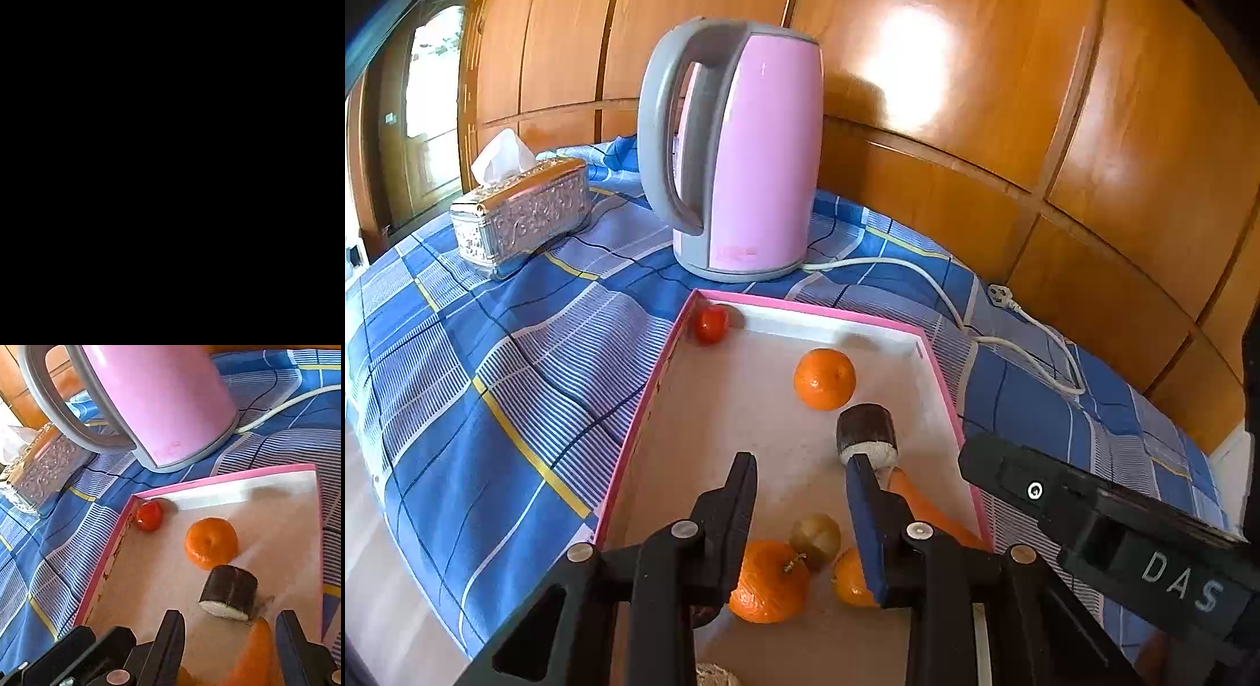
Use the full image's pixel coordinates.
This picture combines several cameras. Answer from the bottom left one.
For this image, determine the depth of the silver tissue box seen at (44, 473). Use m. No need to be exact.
0.49 meters.

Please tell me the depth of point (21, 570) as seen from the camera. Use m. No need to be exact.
Depth: 0.43 meters.

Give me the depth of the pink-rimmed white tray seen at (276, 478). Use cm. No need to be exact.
I'd estimate 24 centimeters.

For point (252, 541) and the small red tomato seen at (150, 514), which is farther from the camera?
The small red tomato seen at (150, 514) sits farther back.

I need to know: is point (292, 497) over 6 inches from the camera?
yes

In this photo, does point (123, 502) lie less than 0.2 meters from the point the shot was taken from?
no

